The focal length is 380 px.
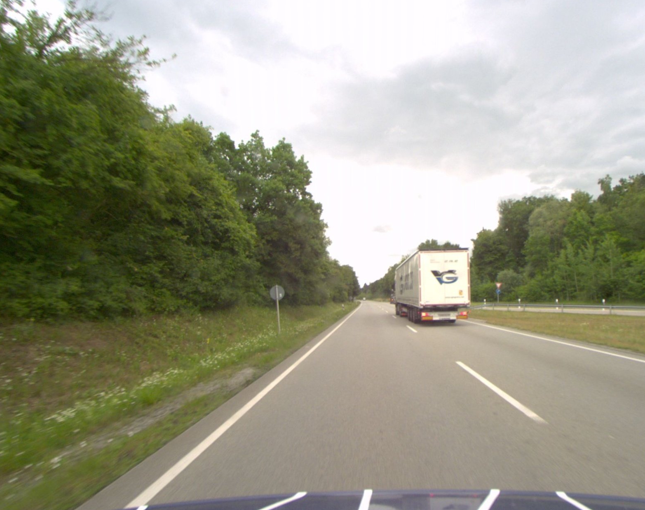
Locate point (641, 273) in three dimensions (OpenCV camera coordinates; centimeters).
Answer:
(3860, 213, 4080)

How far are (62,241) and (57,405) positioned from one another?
183 inches

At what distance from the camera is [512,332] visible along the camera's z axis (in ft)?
49.8

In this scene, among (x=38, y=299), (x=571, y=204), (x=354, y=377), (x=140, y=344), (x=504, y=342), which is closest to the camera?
(x=354, y=377)

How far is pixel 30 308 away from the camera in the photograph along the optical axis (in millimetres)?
9180

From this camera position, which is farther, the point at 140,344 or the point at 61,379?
the point at 140,344

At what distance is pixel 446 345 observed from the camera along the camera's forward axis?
11.8 meters

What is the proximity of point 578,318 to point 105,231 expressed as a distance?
2858cm

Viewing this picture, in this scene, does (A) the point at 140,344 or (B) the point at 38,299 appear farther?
(A) the point at 140,344

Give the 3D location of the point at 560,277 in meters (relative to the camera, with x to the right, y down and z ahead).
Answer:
(36.87, 3.34, 53.59)

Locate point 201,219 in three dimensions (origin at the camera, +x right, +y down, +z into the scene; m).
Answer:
(-5.06, -1.40, 17.47)

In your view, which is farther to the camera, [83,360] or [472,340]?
[472,340]

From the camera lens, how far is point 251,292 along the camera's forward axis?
80.5ft

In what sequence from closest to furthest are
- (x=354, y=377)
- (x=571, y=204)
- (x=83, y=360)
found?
(x=354, y=377)
(x=83, y=360)
(x=571, y=204)

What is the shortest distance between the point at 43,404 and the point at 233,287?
501 inches

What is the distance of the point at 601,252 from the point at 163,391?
56131mm

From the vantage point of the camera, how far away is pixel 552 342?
1133cm

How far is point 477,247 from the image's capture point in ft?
53.4

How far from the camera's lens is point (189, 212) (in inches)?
686

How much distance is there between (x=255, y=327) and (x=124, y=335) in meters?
8.92

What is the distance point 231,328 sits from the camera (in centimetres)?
1744

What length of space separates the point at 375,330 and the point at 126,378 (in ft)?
39.1

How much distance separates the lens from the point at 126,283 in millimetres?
13064
